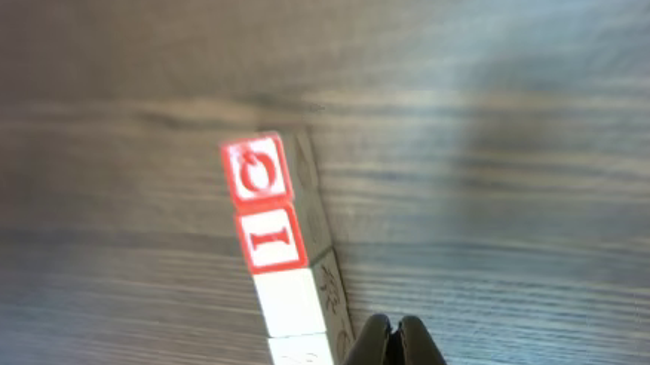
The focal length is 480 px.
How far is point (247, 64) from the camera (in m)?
0.238
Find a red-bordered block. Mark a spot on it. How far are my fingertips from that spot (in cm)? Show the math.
Where the fingertips would meet: at (390, 342), depth ≈ 9.5 cm
Red-bordered block: at (253, 158), depth ≈ 21.1 cm
Ahead = object depth - fingertip depth = 21.1 - 9.5 = 11.6 cm
Right of the fingertips ≈ -6.1 cm
Down from the fingertips ≈ -3.8 cm
Total distance = √(ahead² + right² + down²) = √(11.6² + (-6.1)² + (-3.8)²) = 13.6 cm
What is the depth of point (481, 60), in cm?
21.1
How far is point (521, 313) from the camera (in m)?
0.224
